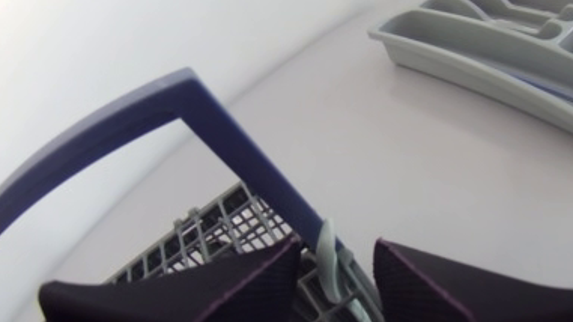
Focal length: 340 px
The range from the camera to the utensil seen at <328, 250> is 11.3 centimetres.
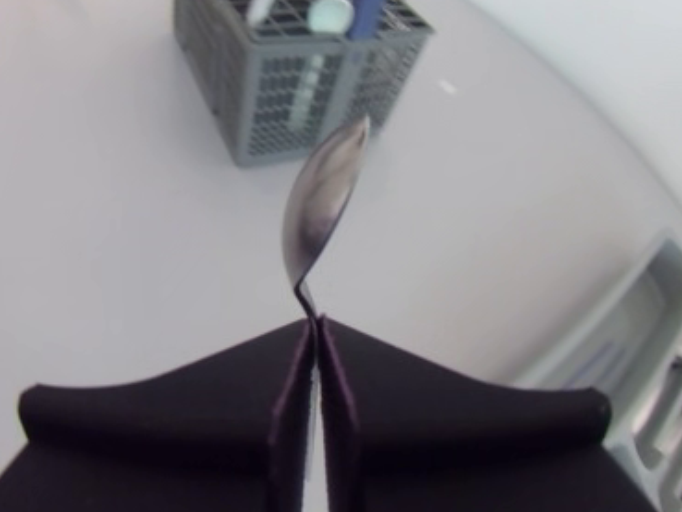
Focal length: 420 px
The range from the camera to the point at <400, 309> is 29.7 centimetres.
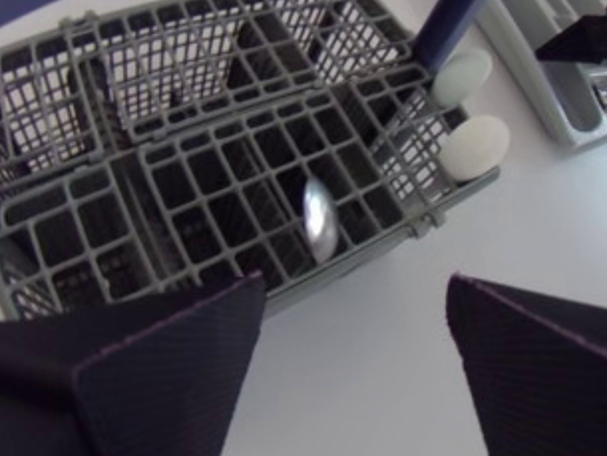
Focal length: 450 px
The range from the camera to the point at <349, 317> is 32.1 centimetres.
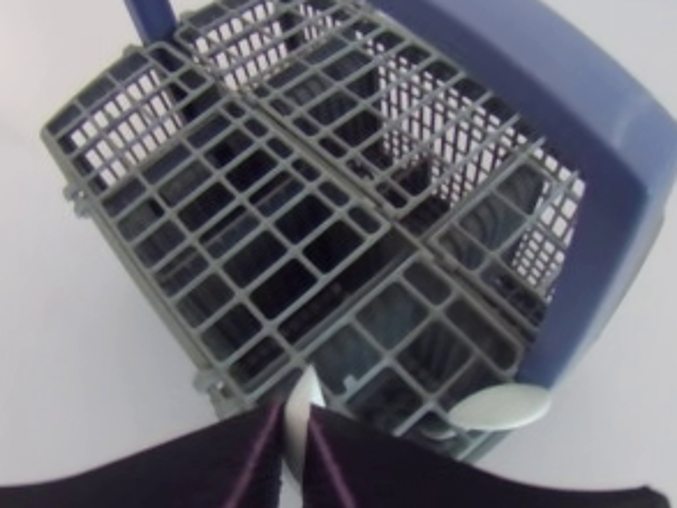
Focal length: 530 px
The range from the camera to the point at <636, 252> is 7.6 centimetres.
